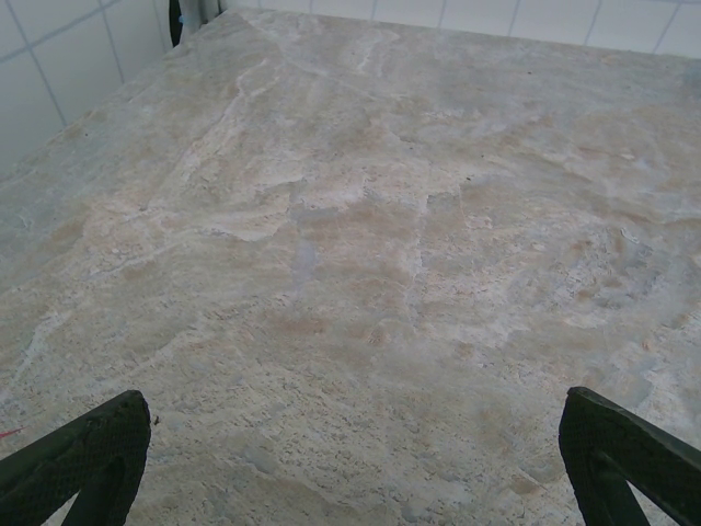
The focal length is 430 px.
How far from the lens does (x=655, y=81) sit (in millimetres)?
358

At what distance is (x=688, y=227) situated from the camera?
22.4 cm

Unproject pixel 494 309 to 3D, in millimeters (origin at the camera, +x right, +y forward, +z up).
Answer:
(61, 179, -19)

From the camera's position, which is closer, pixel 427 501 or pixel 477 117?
pixel 427 501

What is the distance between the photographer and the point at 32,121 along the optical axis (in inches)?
12.08

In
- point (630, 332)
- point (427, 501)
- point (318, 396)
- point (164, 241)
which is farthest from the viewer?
point (164, 241)

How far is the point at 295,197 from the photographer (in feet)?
0.74

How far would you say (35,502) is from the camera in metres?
0.06

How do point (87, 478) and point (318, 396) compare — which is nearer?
point (87, 478)

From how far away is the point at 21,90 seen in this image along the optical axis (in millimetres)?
296

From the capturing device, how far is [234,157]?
25.1 cm

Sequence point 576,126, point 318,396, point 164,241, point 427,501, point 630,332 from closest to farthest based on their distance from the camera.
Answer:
point 427,501, point 318,396, point 630,332, point 164,241, point 576,126

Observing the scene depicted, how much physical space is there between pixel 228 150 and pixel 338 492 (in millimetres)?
200

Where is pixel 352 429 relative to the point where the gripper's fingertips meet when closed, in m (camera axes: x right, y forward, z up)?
(0.000, 0.046, -0.021)

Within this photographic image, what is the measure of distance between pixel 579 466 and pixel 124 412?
0.09m

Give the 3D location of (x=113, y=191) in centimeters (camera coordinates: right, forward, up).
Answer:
(-12.4, 22.5, 3.9)

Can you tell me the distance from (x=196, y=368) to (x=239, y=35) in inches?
13.63

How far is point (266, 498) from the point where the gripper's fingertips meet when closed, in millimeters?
54

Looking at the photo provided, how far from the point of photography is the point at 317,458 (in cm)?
13.5

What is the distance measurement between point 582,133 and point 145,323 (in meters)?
0.29

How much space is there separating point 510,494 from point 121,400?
113 mm

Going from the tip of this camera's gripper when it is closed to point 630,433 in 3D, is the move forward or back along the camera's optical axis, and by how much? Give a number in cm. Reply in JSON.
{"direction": "back", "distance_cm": 2.3}

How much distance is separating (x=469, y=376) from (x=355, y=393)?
4.3 cm

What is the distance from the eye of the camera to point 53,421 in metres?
0.14

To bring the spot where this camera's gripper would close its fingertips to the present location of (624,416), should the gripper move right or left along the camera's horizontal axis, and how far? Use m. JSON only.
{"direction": "right", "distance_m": 0.048}

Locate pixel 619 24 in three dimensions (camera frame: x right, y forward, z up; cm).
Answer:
(27.6, 43.4, 24.5)

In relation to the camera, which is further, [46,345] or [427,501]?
[46,345]
